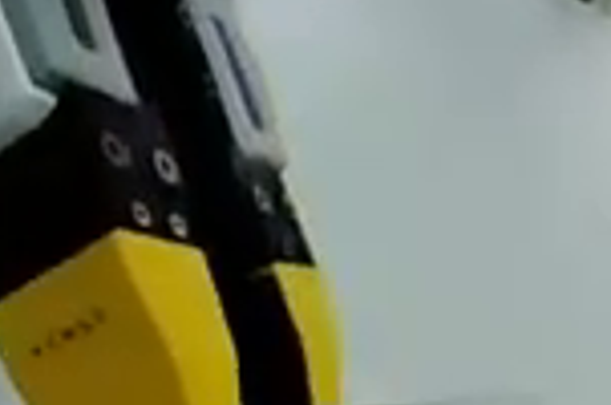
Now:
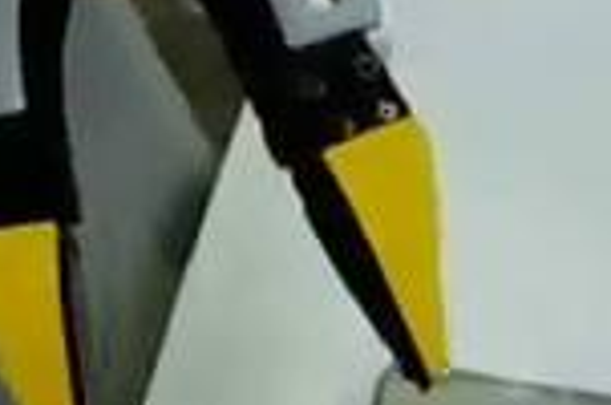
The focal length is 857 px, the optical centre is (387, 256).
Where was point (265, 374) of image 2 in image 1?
out of view
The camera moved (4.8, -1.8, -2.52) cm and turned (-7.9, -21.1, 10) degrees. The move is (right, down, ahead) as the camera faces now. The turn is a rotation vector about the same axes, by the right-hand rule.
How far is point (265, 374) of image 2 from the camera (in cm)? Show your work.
Match in image 1: out of view, so can't triangulate
Depth by eye: about 30.5 cm
